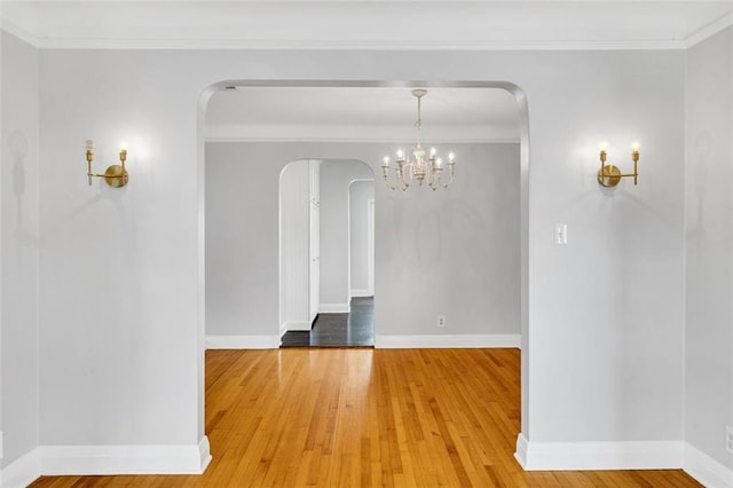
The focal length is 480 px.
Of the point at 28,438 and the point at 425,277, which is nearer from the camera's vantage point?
the point at 28,438

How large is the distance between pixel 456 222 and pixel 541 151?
294 cm

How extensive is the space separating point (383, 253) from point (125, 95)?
11.5 ft

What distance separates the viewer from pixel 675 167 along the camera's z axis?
286cm

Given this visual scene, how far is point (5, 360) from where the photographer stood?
8.39 feet

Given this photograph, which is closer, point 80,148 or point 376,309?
point 80,148

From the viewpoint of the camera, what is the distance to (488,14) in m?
2.71

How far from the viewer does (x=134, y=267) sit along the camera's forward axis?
283 centimetres

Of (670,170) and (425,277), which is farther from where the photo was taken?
(425,277)

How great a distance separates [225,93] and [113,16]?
165cm

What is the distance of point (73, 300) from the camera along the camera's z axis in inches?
111

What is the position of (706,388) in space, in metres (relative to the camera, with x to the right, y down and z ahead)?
(1.93, 0.82, 2.71)

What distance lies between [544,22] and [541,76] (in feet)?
0.98

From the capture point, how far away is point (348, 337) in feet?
21.5

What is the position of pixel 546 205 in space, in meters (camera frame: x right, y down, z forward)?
(1.08, -0.23, 2.86)

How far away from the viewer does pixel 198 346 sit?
2.88 meters

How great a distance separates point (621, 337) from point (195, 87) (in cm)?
296

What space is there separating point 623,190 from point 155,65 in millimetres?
2894

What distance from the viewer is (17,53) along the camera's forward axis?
2.64 metres

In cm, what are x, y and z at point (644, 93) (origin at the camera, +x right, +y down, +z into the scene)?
(167, -90, 286)

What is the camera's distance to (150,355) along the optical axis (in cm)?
282
